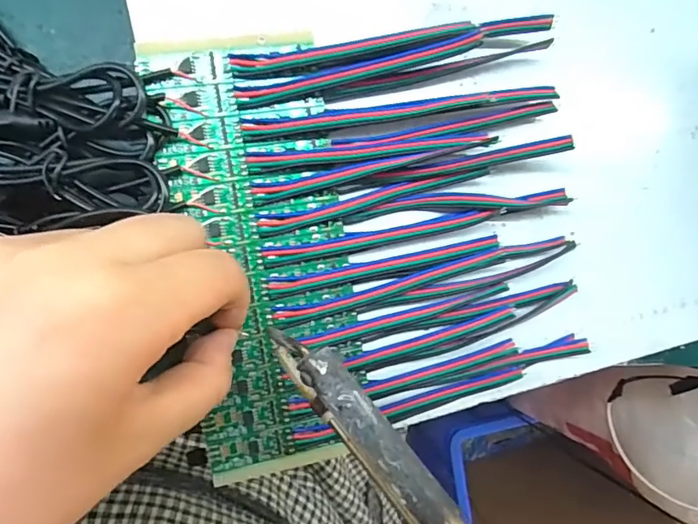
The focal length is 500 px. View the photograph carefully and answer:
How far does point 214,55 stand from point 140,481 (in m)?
0.208

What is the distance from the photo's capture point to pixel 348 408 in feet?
0.517

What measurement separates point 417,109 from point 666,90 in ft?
0.402

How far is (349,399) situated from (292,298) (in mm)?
53

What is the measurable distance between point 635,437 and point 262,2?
23.05 inches

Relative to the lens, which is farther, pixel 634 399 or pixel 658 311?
pixel 634 399

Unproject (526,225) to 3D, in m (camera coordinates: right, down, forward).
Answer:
(0.076, -0.016, 0.215)

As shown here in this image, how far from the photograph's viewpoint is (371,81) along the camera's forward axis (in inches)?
7.72

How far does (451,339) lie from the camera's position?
20.7 cm

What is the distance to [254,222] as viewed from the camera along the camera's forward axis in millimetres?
192

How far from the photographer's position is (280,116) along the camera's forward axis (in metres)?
0.192

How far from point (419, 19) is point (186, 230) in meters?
0.127

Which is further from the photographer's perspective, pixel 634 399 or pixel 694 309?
pixel 634 399

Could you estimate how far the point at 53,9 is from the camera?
0.686 feet

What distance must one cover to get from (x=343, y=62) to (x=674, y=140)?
0.517 feet

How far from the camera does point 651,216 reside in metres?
0.231

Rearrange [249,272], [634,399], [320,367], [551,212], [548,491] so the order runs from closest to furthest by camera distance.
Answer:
[320,367]
[249,272]
[551,212]
[634,399]
[548,491]

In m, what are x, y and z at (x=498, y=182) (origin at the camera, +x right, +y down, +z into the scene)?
(0.063, -0.034, 0.211)

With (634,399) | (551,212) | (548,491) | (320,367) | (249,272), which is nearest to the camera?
(320,367)

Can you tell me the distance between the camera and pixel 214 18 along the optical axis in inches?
7.36

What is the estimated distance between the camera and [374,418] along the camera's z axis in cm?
15.7

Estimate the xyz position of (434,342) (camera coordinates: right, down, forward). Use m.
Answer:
(0.036, 0.033, 0.207)

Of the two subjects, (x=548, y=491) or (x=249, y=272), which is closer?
(x=249, y=272)
